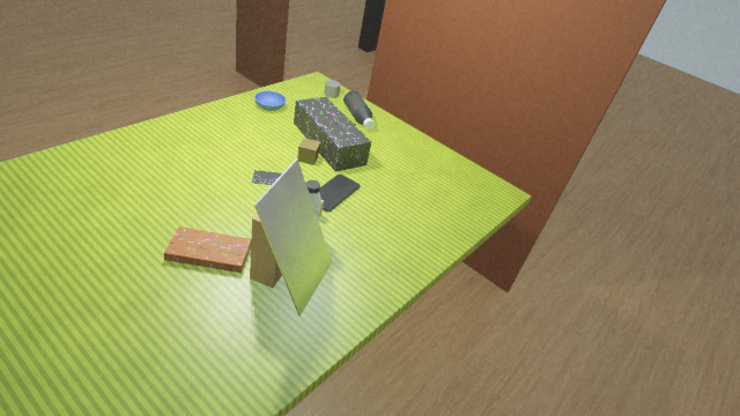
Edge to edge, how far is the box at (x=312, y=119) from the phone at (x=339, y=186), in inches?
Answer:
0.7
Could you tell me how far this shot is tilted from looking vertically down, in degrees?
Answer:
51
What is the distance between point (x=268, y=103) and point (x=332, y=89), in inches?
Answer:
8.5
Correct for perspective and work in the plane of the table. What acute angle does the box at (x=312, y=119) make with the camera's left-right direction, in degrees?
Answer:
58
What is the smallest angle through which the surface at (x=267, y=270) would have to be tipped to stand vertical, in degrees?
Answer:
0
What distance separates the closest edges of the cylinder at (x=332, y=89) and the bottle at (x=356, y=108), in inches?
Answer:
2.2
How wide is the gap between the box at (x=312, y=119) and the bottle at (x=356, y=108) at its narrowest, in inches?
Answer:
3.0
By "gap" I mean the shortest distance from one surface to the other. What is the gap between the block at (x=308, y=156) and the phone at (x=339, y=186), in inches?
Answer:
2.8
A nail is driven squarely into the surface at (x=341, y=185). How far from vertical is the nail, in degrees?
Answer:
0
